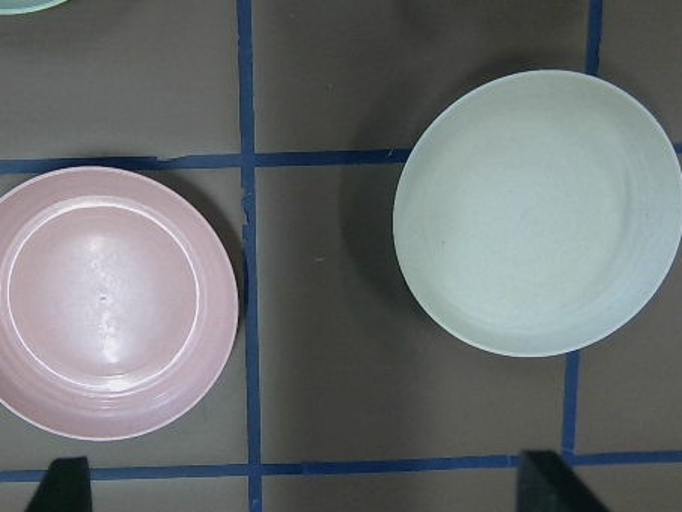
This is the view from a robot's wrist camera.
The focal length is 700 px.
How far off is the pink plate located at <95, 288> from the hand's fingertips? Answer in meters. Digits only. -> 0.373
